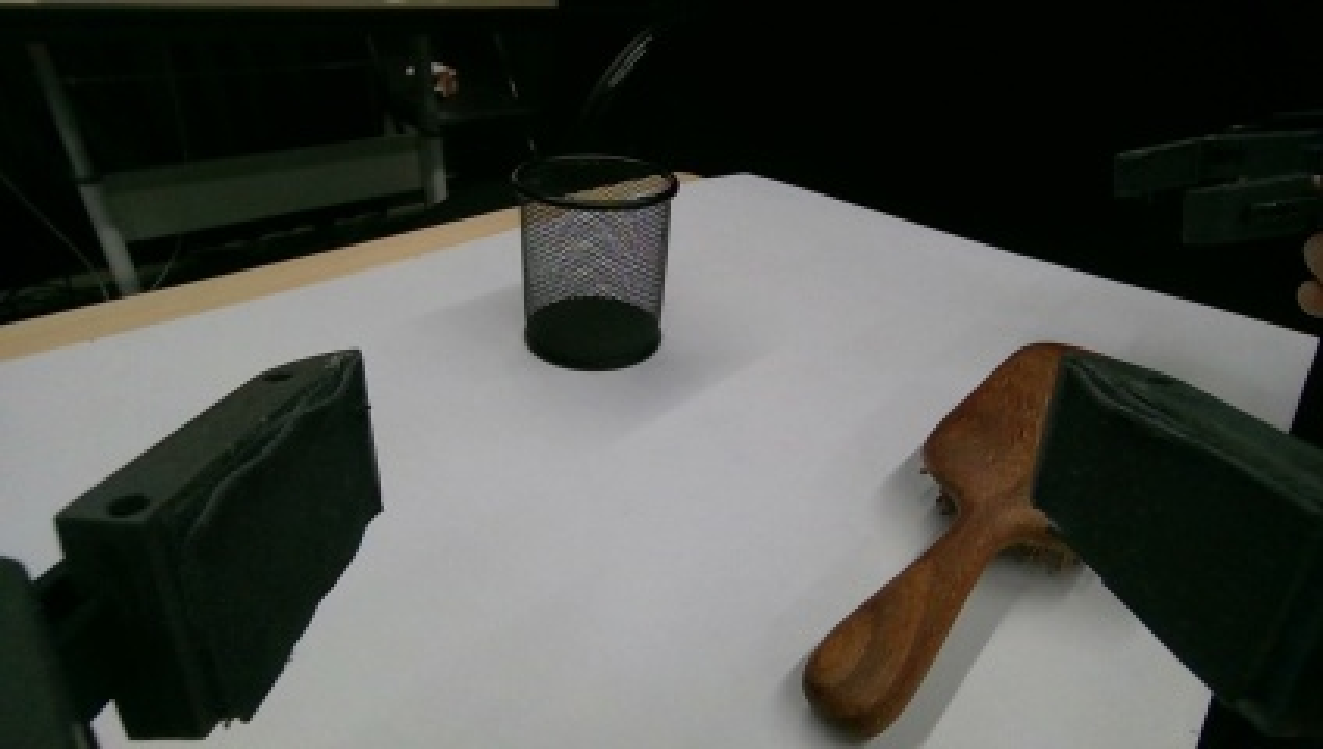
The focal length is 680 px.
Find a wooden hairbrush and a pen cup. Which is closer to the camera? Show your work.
Wooden hairbrush: pixel (868, 663), depth: about 21.0 cm
Pen cup: pixel (603, 313), depth: about 37.0 cm
Compare the depths: 21.0 < 37.0
Closer to the camera: wooden hairbrush
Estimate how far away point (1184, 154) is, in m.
0.36
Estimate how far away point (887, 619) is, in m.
0.22
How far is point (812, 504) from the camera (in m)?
0.30
